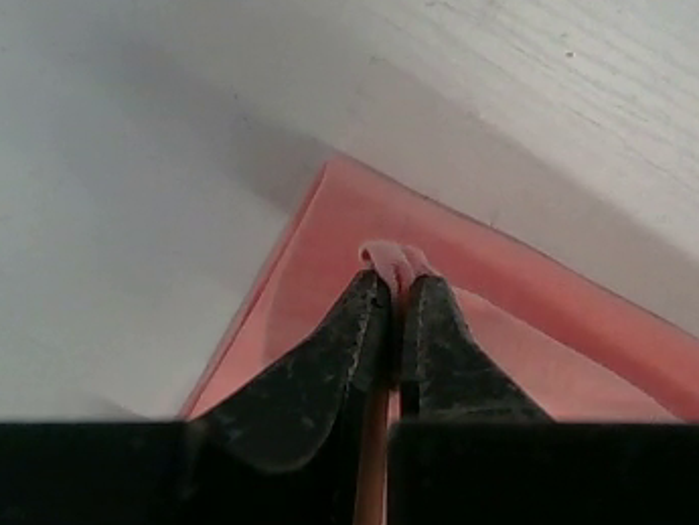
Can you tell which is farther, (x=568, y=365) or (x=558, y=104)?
(x=568, y=365)

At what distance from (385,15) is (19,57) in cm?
9.6

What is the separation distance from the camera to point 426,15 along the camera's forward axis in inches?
8.05

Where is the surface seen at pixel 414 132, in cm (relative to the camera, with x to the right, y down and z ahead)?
(1.8, -3.5, 21.5)

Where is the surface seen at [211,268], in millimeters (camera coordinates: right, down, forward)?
(-38, 1, 229)

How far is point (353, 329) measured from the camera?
11.3 cm

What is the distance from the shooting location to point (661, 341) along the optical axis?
0.23 m

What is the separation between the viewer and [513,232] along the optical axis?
22.3 cm

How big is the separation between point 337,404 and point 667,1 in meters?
0.17

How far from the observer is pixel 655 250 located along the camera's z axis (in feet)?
0.74

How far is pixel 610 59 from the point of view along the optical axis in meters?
0.21

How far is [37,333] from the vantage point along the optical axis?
0.24 metres

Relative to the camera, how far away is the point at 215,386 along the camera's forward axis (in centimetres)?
24.0

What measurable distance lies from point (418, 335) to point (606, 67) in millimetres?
131

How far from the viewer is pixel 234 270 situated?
0.752ft

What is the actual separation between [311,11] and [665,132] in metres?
0.10

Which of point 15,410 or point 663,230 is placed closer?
point 663,230

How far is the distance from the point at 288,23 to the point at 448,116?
4.9 cm

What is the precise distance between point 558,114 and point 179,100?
10.2 centimetres

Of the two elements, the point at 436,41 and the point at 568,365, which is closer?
the point at 436,41

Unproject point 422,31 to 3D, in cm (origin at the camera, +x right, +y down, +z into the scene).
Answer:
(1.9, -6.1, 20.6)
